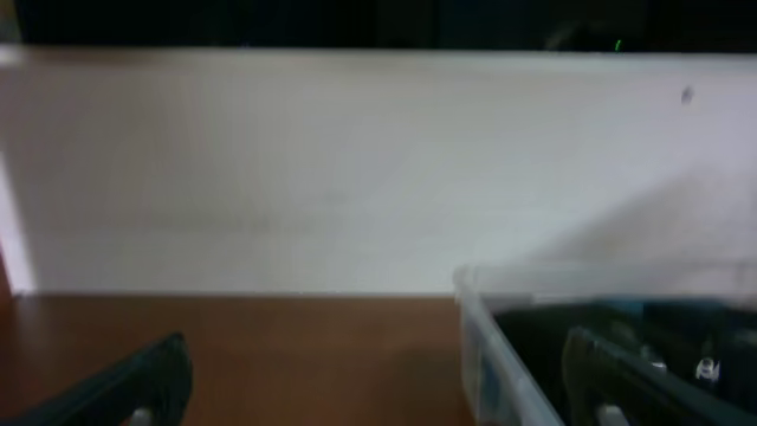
Looking at this photo, what's the depth of the container @ (498, 289), in centimeters? Around 43.3 cm.
left/right distance from the fingertips to the container @ (498, 289)
Give it in centimeters. 13.3 cm right.
